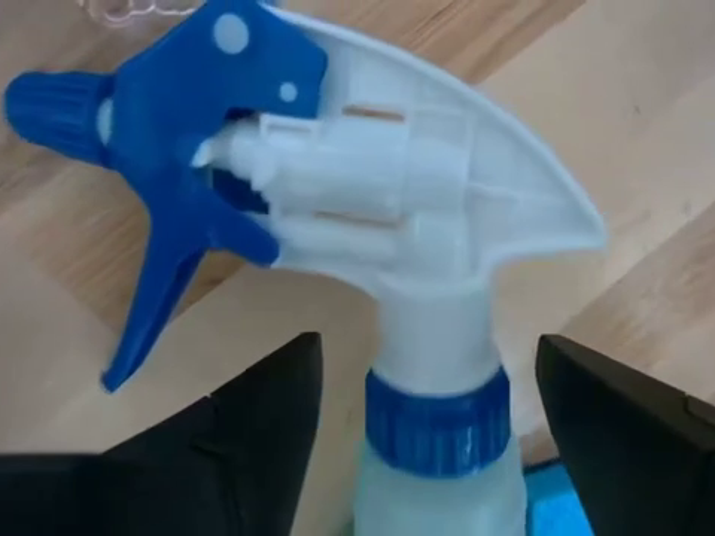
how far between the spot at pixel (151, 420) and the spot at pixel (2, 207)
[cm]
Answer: 6.5 centimetres
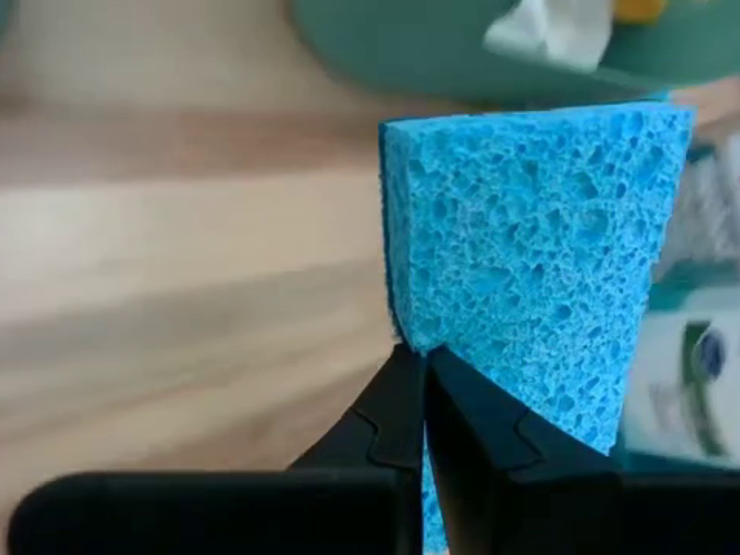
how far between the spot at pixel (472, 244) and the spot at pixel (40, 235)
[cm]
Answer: 15.4 centimetres
